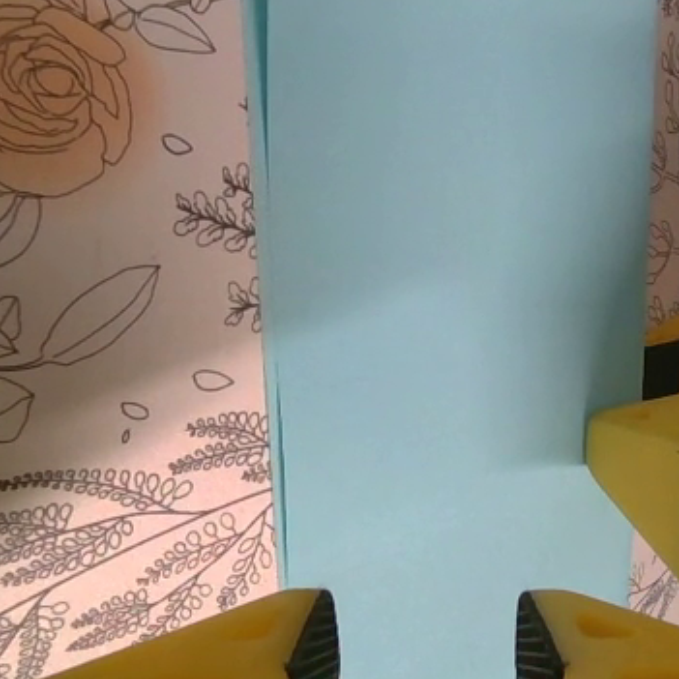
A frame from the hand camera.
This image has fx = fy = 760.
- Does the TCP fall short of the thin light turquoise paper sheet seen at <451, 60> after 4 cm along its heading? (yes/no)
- yes
